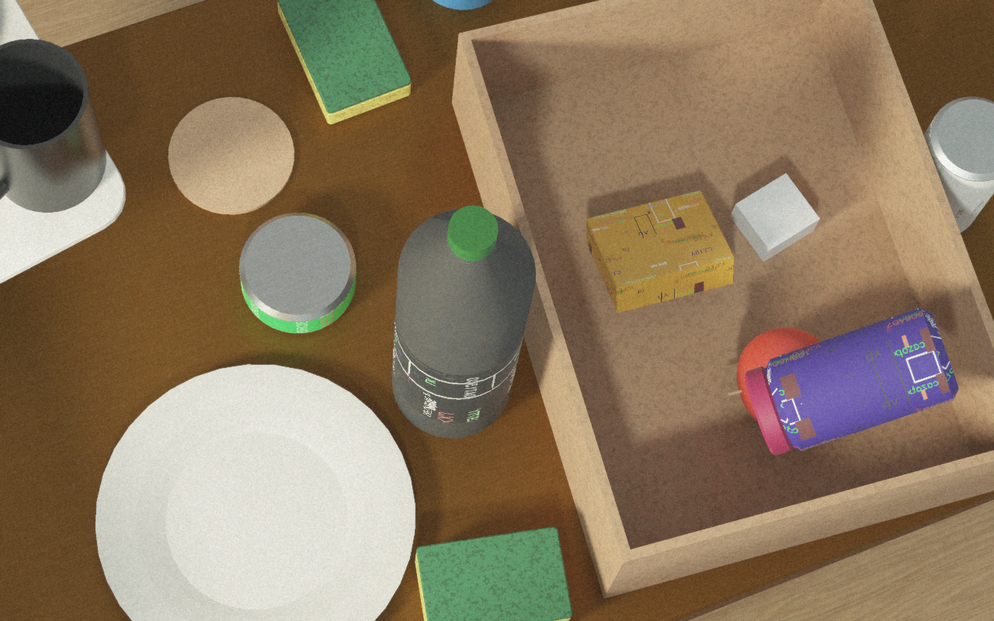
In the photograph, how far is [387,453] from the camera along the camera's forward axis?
157.5 centimetres

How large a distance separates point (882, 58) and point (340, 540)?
523mm

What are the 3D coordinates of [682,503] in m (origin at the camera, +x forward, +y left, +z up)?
(1.588, -0.134, -0.140)

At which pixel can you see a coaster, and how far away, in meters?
(231, 155), 1.653 meters

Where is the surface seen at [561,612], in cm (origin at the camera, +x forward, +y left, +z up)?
(152.0, -4.4, -20.9)

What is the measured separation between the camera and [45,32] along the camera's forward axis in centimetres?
235.6

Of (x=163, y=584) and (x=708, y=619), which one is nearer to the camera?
(x=163, y=584)

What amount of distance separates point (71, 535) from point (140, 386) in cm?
12.0

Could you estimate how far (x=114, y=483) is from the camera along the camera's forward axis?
1555 mm

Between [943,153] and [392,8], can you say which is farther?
[392,8]

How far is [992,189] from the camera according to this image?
5.212ft

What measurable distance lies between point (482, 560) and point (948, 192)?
1.410ft

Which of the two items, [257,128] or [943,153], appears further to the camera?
[257,128]

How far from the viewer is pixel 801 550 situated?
1.58 metres

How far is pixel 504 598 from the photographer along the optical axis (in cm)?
152.0

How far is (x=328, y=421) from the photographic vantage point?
158.3 cm

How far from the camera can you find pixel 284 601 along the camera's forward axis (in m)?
1.55

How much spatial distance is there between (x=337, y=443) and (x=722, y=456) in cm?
28.1

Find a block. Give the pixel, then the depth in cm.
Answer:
(774,217), 163.7 cm
